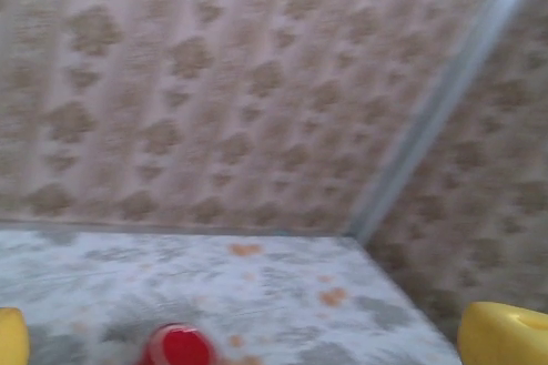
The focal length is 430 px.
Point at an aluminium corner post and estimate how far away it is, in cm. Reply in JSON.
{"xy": [453, 89], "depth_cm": 89.0}
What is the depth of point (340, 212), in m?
1.017
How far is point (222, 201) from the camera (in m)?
0.823
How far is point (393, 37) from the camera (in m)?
0.785
